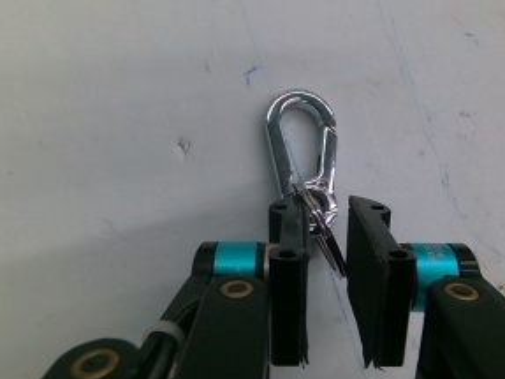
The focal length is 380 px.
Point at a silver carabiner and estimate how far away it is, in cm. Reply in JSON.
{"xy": [315, 191], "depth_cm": 11.0}
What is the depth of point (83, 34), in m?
0.120
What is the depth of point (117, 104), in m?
0.119
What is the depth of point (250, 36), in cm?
13.4
